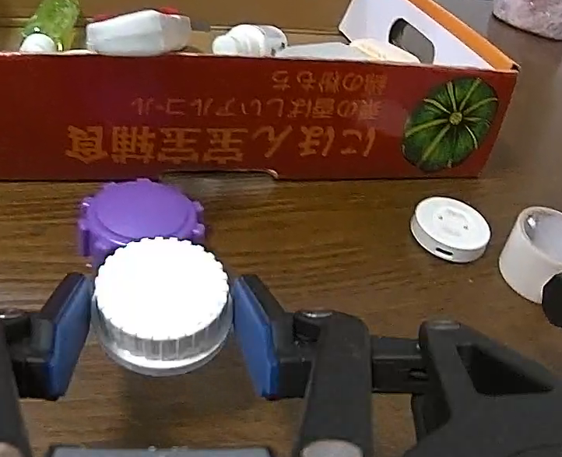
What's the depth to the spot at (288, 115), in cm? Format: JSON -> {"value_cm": 27.2}
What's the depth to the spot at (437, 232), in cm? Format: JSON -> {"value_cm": 27.3}
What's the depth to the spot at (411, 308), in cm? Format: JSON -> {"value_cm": 24.4}
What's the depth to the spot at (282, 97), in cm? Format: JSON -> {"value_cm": 26.5}
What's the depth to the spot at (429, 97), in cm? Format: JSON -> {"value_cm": 28.6}
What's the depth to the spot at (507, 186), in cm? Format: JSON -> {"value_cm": 33.8}
